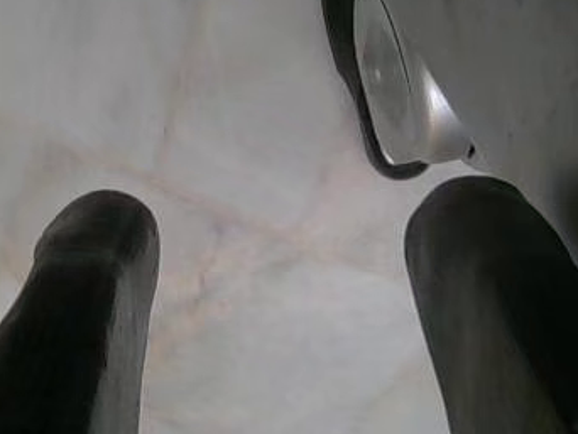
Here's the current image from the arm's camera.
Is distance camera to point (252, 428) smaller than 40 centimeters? no
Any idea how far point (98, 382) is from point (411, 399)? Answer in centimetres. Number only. 65.5
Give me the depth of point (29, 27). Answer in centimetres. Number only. 55.7
